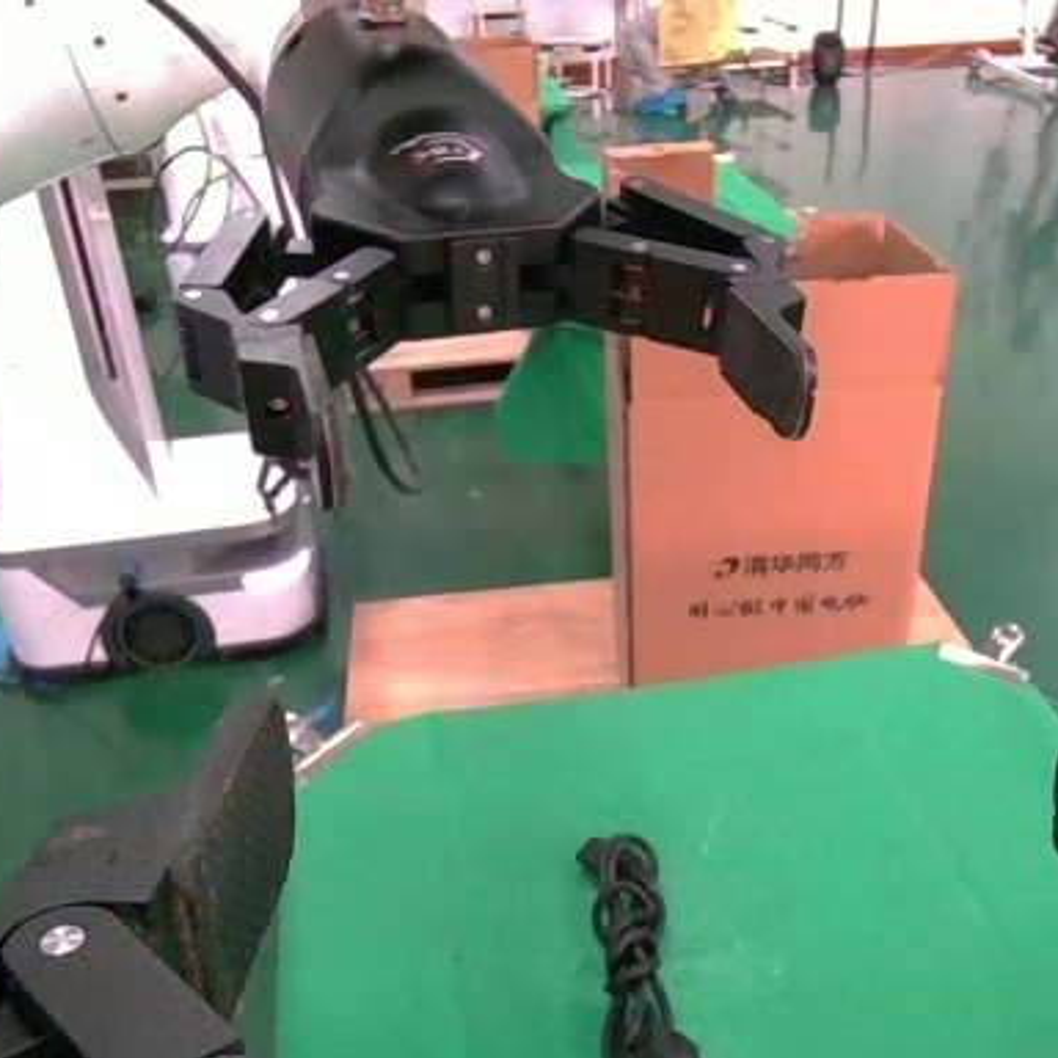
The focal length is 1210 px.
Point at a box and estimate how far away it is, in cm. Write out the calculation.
Pixel: (764, 522)
Edges: (609, 453), (934, 442)
Apparent size = sqrt((934 - 609)**2 + (453 - 442)**2) = 325 px
Actual size ~ 44.4 cm
Distance from the camera = focal length * actual size / apparent size = 1210 * 44.4 / 325 = 165.3 cm
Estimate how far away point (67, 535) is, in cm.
223.2
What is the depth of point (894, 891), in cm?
78.8
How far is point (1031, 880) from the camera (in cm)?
79.2
